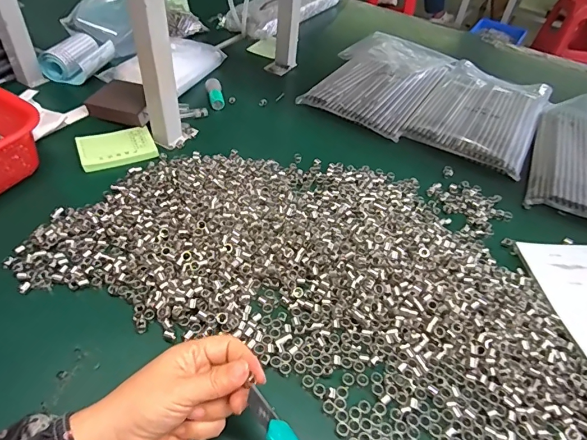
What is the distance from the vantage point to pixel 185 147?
1.991 ft

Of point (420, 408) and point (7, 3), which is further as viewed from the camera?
point (7, 3)

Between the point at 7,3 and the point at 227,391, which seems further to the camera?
the point at 7,3

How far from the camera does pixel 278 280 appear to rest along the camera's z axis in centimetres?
43.2

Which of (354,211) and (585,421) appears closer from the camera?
(585,421)

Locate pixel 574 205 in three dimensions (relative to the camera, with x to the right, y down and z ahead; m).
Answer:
(0.382, -0.019, 0.568)

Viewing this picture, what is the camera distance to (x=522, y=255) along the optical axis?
491 millimetres

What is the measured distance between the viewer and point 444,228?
0.511 meters

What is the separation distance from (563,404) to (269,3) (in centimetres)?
91.9

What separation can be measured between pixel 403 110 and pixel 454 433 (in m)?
0.512

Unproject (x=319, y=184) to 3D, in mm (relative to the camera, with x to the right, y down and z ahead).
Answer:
(35, -48, 558)

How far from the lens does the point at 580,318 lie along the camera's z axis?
422mm

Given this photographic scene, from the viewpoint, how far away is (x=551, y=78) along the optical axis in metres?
0.942

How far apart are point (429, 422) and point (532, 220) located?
0.340m

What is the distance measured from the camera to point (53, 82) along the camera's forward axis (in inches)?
28.06

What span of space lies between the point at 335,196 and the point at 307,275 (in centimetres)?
14.2

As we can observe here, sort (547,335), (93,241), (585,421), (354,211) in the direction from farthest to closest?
(354,211), (93,241), (547,335), (585,421)

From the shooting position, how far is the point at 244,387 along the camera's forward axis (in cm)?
29.0

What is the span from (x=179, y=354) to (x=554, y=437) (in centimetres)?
31.1

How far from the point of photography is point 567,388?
1.206 feet

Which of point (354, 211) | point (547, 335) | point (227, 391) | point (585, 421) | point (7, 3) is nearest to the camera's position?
point (227, 391)

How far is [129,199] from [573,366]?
0.492 metres

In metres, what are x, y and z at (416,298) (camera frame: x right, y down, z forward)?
(0.123, 0.079, 0.418)
